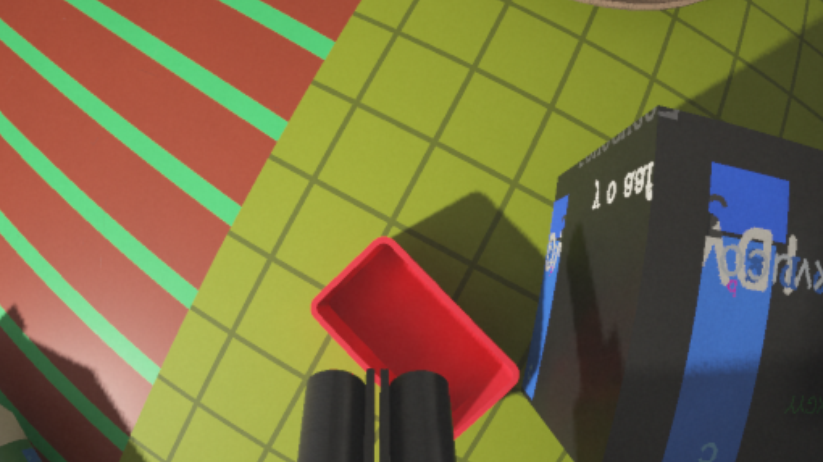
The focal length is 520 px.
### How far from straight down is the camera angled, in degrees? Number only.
4

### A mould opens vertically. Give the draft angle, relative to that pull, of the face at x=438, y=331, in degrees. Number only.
90

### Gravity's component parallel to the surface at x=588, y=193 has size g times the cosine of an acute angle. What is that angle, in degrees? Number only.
0

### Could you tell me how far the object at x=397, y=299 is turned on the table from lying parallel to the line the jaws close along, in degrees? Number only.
46

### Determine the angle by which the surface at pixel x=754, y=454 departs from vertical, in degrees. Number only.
90

